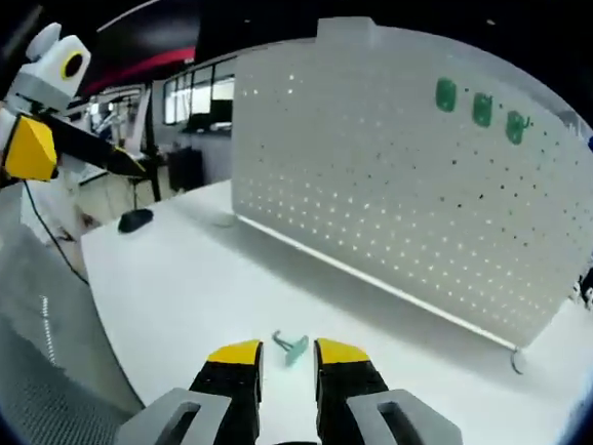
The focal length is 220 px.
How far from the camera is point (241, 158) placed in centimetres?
42.1

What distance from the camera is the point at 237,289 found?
30.3cm

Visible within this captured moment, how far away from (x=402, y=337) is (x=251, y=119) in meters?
0.442

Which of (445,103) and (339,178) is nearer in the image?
(445,103)

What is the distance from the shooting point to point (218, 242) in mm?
403

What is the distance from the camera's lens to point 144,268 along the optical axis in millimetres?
307

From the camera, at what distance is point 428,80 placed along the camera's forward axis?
0.636 ft

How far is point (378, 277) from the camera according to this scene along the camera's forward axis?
33.8 centimetres

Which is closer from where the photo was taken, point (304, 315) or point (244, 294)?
point (304, 315)

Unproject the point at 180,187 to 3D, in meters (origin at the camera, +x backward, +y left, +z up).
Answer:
(-2.422, 1.446, 0.467)

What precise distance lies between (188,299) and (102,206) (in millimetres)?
2175

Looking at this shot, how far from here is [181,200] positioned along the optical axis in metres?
0.558

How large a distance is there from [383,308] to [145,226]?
522mm

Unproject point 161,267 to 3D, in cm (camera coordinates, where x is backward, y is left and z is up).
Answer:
(-31.7, 23.2, -7.3)

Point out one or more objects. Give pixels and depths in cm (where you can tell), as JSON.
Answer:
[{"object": "black mouse", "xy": [136, 220], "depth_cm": 40.4}, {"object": "white pegboard", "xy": [407, 181], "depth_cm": 26.4}, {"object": "small grey-green hook", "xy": [290, 347]}]

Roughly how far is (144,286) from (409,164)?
42.9 cm

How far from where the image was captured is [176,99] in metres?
4.236

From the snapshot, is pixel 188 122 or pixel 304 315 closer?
pixel 304 315
